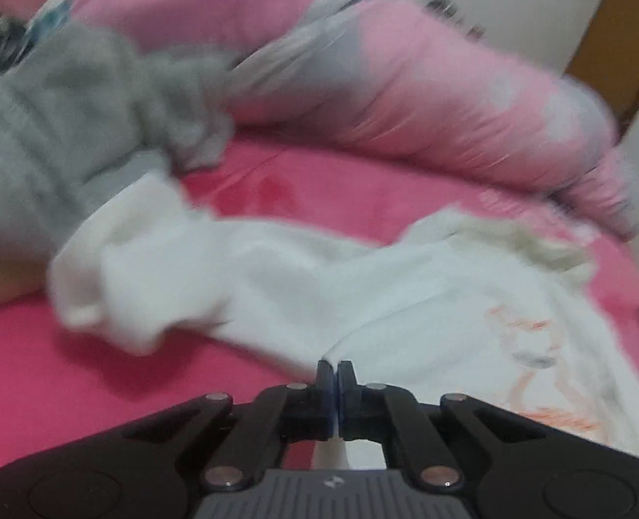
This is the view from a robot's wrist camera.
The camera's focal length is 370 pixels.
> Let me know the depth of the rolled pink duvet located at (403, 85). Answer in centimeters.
45.2 centimeters
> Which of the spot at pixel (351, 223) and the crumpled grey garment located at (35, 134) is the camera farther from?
The spot at pixel (351, 223)
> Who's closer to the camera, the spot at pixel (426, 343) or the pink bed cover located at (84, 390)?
The pink bed cover located at (84, 390)
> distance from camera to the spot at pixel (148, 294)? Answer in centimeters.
15.8 centimeters
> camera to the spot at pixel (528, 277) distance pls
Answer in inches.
16.5 inches
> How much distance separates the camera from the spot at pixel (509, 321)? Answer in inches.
13.5 inches
